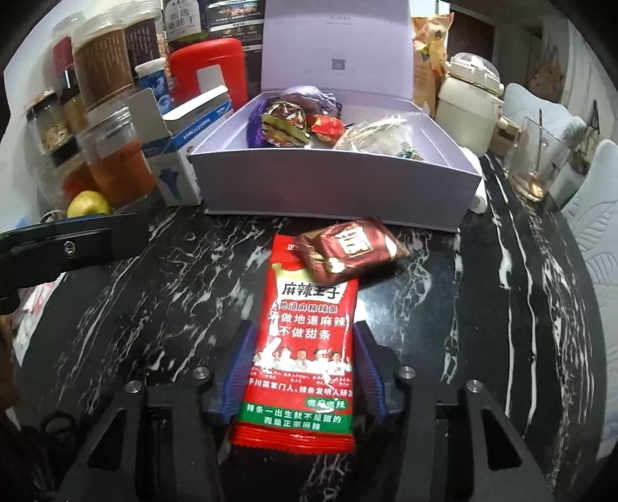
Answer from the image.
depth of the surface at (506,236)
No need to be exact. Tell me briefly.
The camera is separated from the surface at (506,236) by 17cm.

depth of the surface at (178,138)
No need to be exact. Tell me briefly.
The camera is separated from the surface at (178,138) by 15cm.

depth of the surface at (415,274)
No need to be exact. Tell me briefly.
The camera is separated from the surface at (415,274) by 15cm.

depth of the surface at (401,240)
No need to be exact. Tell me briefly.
The camera is separated from the surface at (401,240) by 17cm.

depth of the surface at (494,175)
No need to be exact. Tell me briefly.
The camera is separated from the surface at (494,175) by 25cm.

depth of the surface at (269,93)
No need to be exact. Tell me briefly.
The camera is separated from the surface at (269,93) by 28cm.

